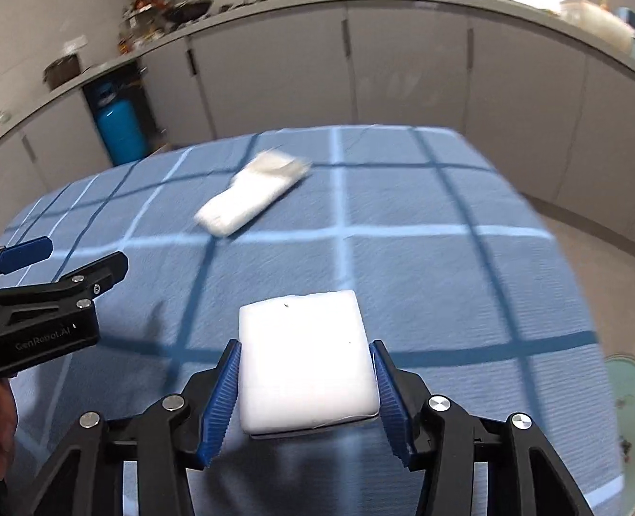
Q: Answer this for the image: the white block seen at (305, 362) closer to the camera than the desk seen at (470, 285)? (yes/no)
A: yes
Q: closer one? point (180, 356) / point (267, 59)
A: point (180, 356)
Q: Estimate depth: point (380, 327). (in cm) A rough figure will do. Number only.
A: 17
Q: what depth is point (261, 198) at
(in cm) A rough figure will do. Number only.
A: 25
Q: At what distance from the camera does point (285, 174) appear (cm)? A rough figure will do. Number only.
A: 26
